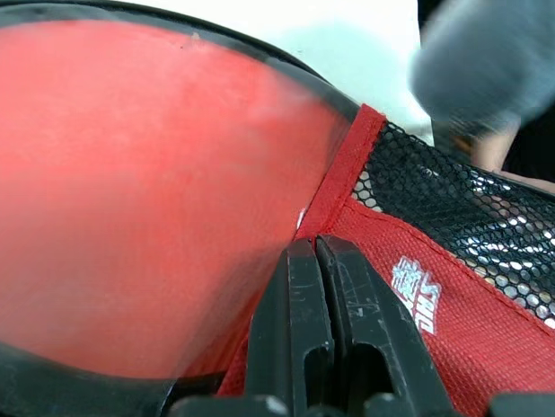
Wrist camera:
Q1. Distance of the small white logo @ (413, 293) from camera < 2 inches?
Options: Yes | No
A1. No

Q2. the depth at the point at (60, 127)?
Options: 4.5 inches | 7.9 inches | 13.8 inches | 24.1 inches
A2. 4.5 inches

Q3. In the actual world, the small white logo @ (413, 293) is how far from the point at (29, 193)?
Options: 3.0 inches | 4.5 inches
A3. 4.5 inches

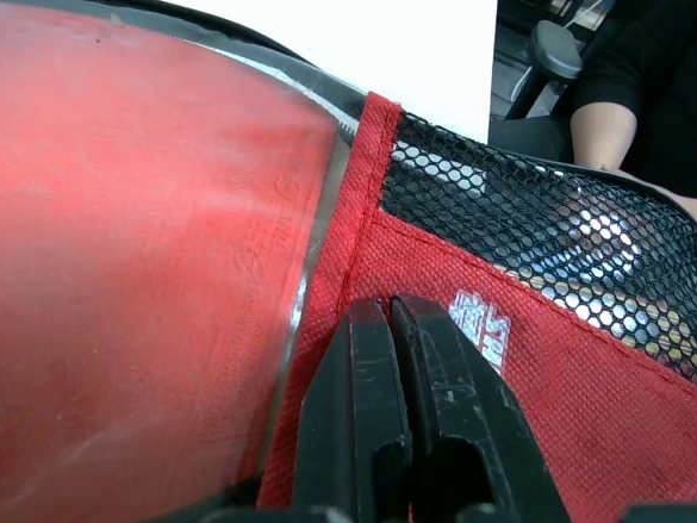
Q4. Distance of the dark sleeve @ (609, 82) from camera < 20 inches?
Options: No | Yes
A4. No

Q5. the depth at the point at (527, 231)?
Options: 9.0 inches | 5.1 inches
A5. 5.1 inches

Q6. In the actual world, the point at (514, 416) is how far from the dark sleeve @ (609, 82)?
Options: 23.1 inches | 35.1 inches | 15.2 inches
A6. 35.1 inches

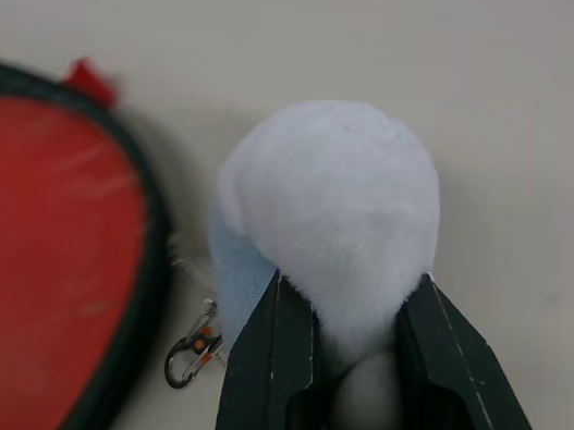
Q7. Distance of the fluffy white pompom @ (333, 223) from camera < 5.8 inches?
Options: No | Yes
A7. Yes

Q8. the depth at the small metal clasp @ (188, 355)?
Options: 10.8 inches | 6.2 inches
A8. 6.2 inches

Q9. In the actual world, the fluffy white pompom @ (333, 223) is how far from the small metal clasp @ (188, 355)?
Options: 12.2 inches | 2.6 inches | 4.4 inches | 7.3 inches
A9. 4.4 inches

